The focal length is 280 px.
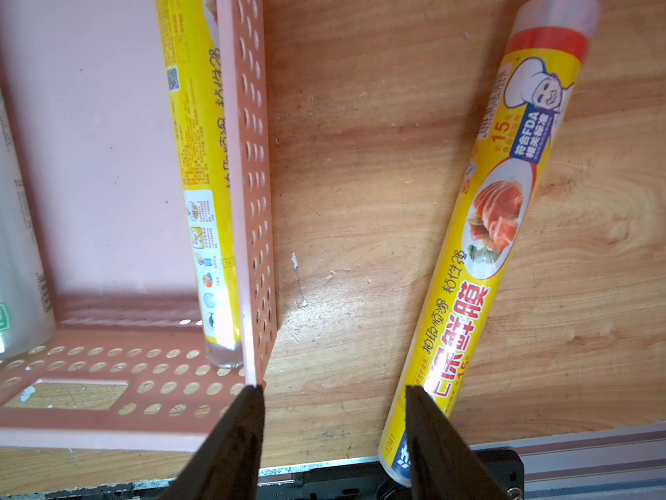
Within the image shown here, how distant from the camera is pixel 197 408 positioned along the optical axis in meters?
0.168

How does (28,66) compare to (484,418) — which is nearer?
(28,66)

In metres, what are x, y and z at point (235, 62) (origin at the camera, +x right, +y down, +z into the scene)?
(-0.041, -0.075, 0.120)

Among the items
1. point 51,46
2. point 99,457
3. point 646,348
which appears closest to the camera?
point 51,46

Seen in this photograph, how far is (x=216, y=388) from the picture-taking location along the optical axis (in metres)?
0.181

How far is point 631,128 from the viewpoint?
0.183 metres

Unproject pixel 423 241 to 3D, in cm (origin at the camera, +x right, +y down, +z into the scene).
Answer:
(6.8, -0.6, 20.8)

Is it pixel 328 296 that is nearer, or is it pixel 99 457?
pixel 328 296

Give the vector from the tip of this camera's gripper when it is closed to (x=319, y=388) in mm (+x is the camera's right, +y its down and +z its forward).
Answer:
(-15, 61, 146)

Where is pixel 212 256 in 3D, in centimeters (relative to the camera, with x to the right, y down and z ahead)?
(-7.0, 0.3, 16.5)

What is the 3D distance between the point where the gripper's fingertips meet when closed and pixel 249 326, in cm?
6.7

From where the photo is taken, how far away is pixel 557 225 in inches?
7.88

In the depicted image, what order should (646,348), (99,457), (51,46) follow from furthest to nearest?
(99,457) > (646,348) > (51,46)

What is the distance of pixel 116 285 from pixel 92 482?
0.199 m

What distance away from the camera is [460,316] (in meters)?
0.178

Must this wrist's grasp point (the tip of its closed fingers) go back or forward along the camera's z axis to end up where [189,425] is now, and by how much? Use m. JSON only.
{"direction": "forward", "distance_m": 0.062}

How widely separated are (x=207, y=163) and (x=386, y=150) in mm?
115

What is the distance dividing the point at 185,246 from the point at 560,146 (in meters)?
0.278

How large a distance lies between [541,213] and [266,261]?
19.9 cm

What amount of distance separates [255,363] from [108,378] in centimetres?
11.7

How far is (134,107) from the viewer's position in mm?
194

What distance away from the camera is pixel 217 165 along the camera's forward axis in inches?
6.00

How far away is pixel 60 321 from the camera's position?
0.235 m

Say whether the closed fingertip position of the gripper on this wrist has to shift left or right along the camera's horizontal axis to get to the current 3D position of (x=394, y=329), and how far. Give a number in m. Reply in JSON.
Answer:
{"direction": "right", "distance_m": 0.046}

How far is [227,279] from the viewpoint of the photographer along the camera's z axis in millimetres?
167

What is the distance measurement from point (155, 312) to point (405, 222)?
20.7 centimetres
